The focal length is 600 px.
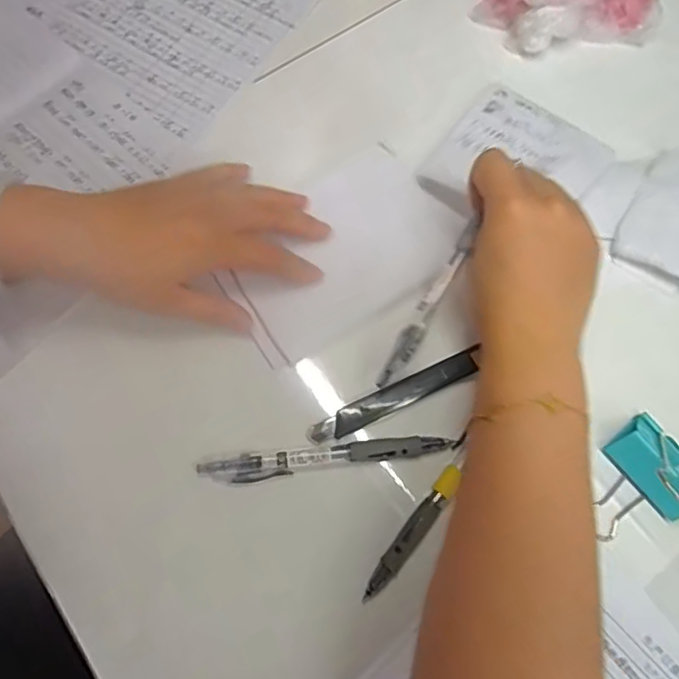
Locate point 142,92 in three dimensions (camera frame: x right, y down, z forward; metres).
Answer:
(-0.140, -0.176, 0.414)

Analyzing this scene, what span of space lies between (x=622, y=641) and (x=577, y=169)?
0.887ft

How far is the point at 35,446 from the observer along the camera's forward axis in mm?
348

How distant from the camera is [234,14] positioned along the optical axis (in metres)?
0.434

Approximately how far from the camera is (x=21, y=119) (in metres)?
0.398

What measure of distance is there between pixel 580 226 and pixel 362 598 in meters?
0.223

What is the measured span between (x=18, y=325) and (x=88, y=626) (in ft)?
0.566

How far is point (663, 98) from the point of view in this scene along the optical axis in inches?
16.60

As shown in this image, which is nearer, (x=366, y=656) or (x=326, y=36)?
(x=366, y=656)

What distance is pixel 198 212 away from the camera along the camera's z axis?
331 mm

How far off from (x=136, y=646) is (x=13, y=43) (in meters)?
0.404

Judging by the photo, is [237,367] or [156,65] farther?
[156,65]

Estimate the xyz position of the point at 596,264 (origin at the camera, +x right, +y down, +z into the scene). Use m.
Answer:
(0.130, -0.039, 0.303)

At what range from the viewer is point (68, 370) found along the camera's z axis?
0.355m

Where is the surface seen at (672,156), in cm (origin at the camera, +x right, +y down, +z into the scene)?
(22.2, -12.3, 39.3)

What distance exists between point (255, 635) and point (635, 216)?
0.337m

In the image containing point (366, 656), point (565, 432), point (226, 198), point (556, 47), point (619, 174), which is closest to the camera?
point (565, 432)

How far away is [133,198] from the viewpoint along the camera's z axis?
32.5 centimetres

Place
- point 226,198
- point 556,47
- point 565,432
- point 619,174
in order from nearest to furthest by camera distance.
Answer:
1. point 565,432
2. point 226,198
3. point 619,174
4. point 556,47

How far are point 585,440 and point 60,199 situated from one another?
0.943ft

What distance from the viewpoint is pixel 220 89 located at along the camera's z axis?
413 mm

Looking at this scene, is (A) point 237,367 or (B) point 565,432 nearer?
(B) point 565,432

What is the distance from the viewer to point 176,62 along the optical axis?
42.2 cm
